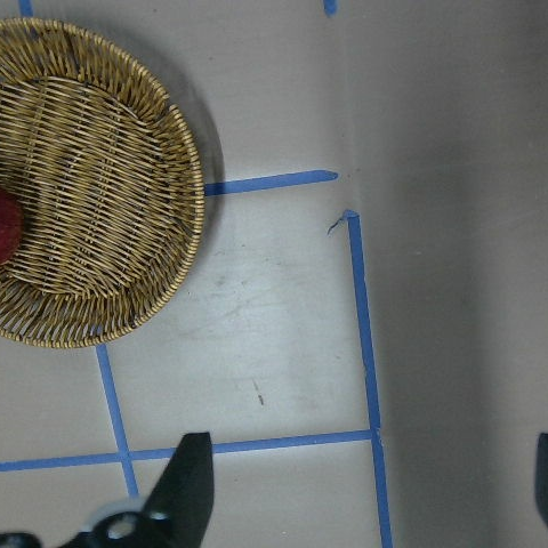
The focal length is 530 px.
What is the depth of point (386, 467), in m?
0.49
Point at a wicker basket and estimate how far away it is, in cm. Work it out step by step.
Pixel: (61, 119)
Edge pixels: (77, 27), (77, 346)
Apparent size = 346 - 27 = 319 px
True size: about 24.0 cm
Distance from the camera = focal length * true size / apparent size = 530 * 24.0 / 319 = 39.9 cm
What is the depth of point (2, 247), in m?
0.41
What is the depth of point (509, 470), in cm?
49.2
